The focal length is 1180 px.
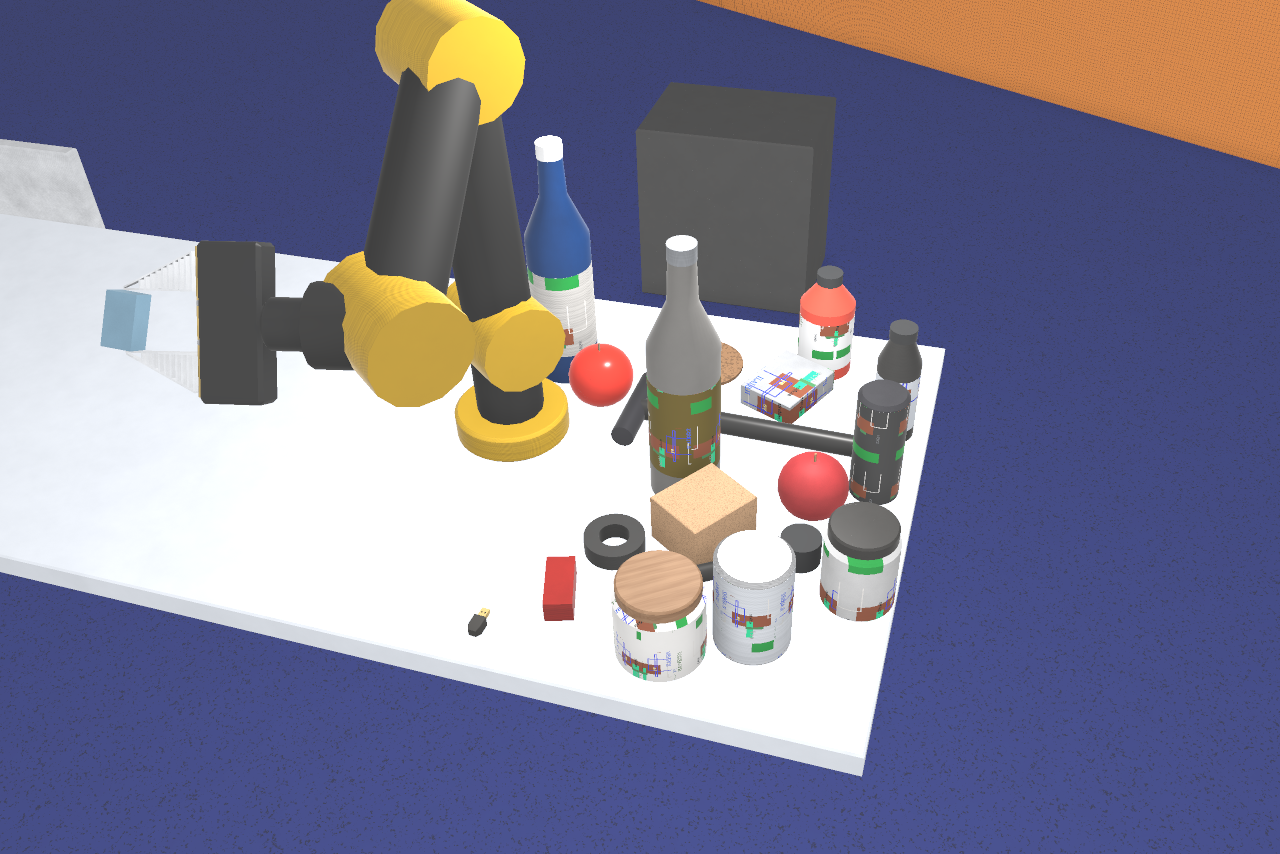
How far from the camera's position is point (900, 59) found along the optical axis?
418.0cm

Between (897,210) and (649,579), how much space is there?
2.51 metres

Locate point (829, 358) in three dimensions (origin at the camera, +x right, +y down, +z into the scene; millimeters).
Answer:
(226, -82, 1413)

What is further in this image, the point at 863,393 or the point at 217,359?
the point at 863,393

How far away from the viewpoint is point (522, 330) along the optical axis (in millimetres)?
1245

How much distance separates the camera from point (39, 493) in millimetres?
1325

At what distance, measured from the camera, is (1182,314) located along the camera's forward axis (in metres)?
2.89

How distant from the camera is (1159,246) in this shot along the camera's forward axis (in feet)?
10.31

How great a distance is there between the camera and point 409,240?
3.288ft

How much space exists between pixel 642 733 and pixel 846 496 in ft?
2.99

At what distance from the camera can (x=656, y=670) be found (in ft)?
3.51

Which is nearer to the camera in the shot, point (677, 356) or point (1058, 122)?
point (677, 356)

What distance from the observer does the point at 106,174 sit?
12.134 ft

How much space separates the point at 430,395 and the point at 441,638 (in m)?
0.26

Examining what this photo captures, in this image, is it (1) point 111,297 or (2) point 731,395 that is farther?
(2) point 731,395

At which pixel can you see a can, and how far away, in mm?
(753, 596), 1035 mm

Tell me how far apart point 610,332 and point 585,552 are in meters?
0.41

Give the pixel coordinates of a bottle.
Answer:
[827, 322]

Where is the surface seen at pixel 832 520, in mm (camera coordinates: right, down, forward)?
(179, 87, 1103)
